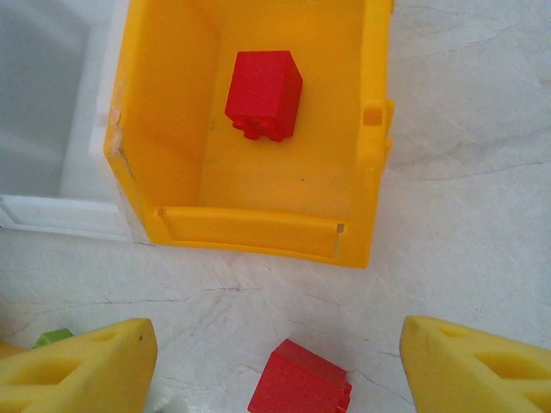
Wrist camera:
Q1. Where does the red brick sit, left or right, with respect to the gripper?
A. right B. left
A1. A

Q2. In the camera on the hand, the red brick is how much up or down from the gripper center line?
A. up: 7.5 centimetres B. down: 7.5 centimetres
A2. B

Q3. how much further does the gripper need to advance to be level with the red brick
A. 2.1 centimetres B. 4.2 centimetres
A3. B

